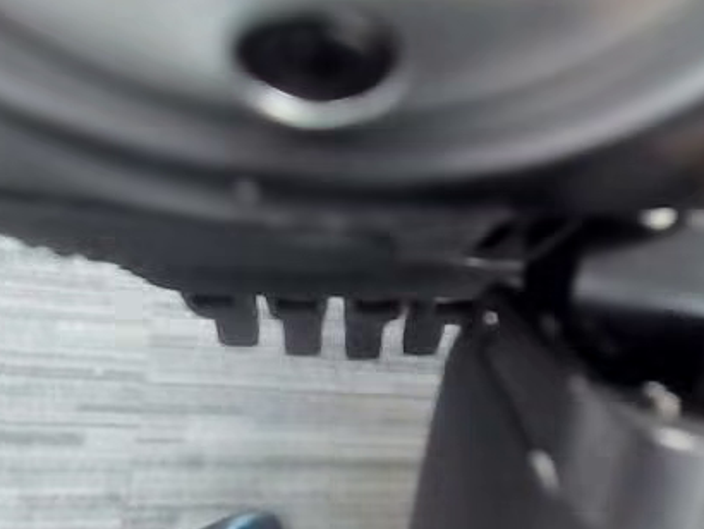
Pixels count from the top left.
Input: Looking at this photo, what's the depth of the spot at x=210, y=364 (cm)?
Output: 56.4
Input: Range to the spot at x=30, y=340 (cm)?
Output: 51.6
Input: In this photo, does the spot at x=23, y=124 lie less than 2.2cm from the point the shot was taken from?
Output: No.
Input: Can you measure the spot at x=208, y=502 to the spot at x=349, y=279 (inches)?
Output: 20.5
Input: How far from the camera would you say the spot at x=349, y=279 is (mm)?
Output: 77
